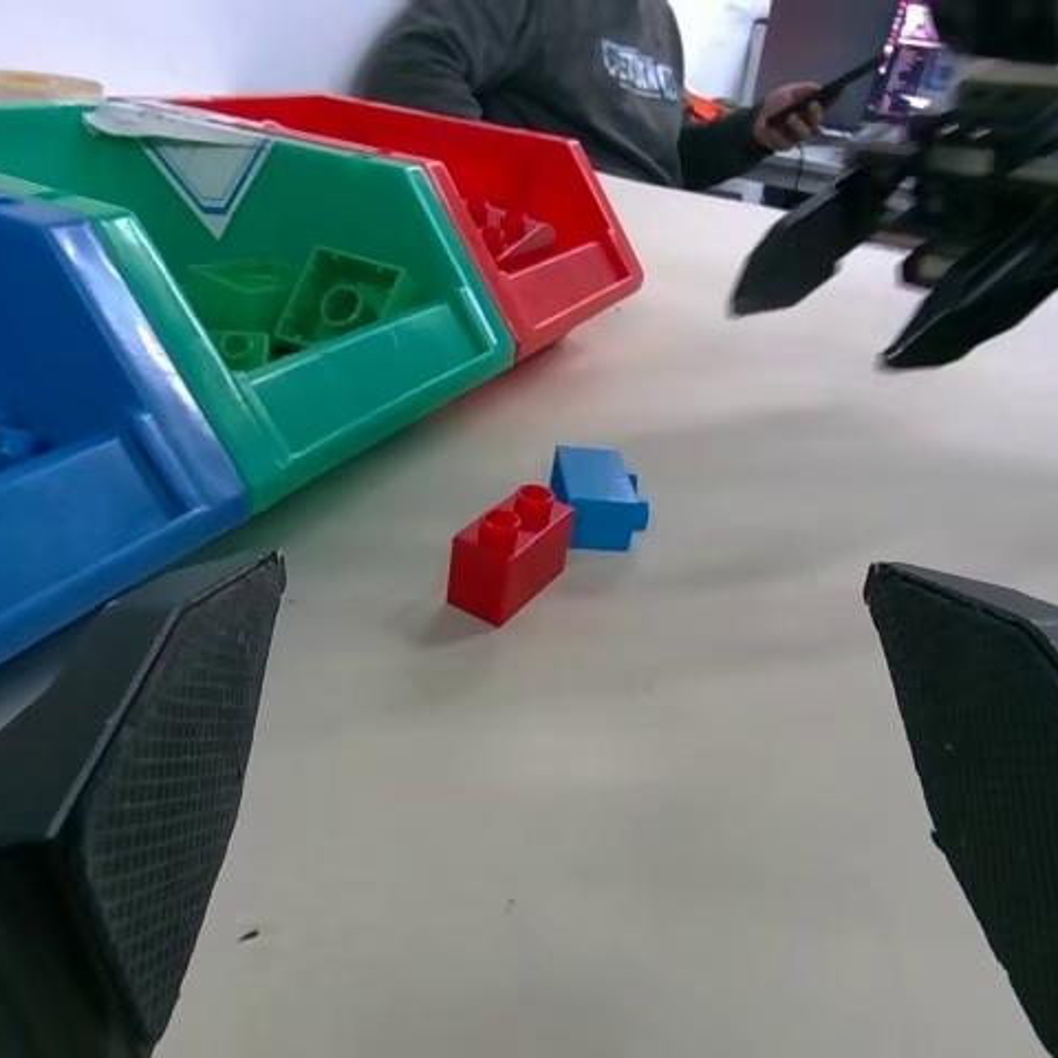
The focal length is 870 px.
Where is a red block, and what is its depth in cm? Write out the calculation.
Pixel: (510, 552)
Endpoints: (451, 603), (567, 505)
Apparent size = sqrt((567 - 451)^2 + (603 - 505)^2) = 152 px
True size: about 4.0 cm
Distance from the camera = focal length * true size / apparent size = 870 * 4.0 / 152 = 22.9 cm
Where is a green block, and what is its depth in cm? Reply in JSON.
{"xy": [294, 417], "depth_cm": 21.5}
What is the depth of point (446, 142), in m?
0.41
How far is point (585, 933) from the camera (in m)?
0.14
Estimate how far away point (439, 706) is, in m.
0.19
